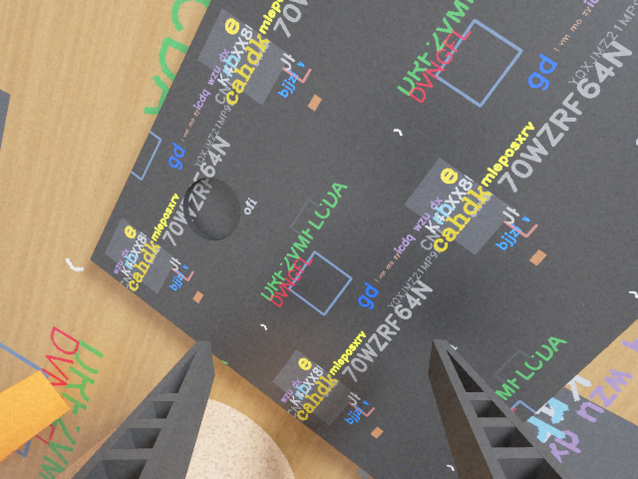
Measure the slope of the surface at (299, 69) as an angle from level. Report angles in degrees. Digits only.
0
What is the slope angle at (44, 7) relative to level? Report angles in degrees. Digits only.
0
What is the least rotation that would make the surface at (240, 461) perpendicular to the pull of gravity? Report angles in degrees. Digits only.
87
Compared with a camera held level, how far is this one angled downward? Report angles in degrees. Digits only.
71
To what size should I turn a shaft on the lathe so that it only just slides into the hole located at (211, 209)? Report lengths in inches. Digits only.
1.0
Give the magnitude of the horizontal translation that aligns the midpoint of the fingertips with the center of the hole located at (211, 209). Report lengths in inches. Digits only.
2.7
